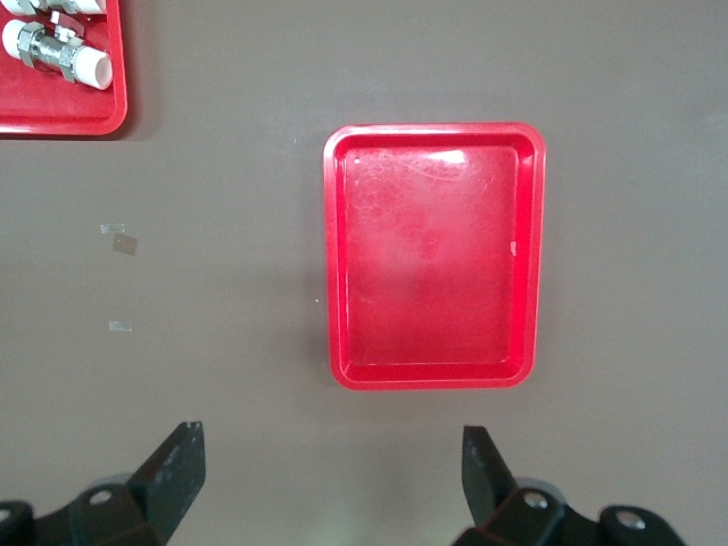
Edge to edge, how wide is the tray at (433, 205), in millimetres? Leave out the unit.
262
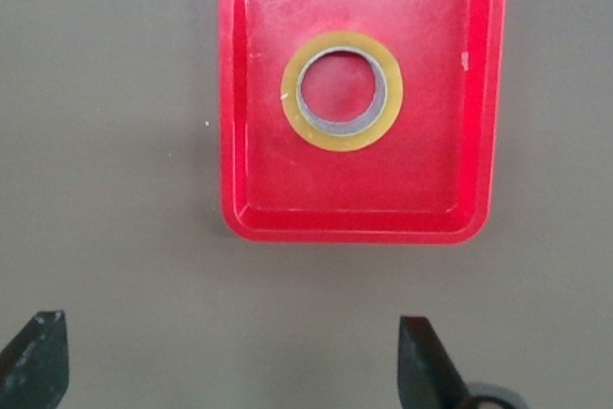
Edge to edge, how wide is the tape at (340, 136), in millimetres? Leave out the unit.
114
